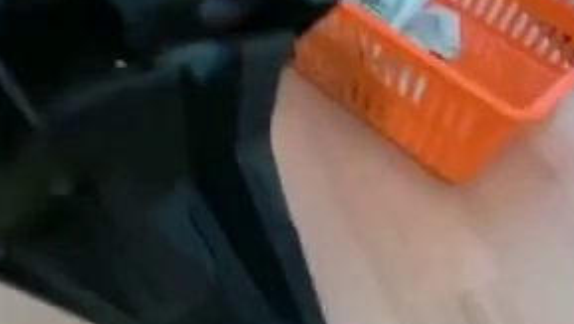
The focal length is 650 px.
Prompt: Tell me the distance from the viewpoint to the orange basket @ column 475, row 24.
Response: approx. 334 mm

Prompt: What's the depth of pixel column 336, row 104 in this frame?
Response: approx. 294 mm

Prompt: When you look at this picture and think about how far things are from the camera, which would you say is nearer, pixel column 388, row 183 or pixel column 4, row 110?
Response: pixel column 4, row 110

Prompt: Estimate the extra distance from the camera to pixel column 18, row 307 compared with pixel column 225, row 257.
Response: approx. 77 mm

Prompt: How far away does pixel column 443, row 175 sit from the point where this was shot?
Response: approx. 270 mm

